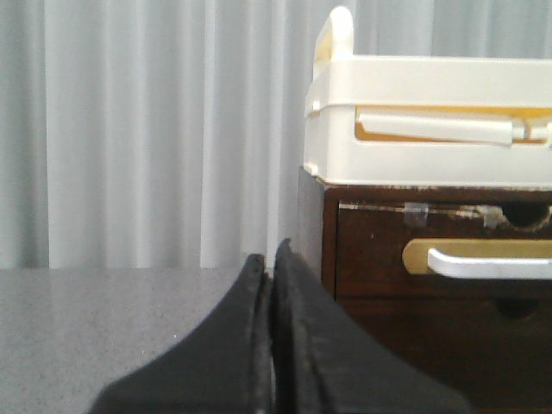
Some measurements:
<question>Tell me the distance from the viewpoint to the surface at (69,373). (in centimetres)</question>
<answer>45.1 centimetres, roughly.</answer>
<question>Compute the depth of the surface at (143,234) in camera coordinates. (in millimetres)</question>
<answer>Close to 799 millimetres.</answer>
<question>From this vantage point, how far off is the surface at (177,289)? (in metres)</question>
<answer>It's roughly 0.698 metres from the lens.</answer>
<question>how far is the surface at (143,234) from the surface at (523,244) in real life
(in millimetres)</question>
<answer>Looks like 637 millimetres.</answer>
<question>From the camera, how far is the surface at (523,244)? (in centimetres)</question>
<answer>35.6 centimetres from the camera.</answer>
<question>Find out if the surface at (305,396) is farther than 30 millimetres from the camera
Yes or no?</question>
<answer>Yes</answer>
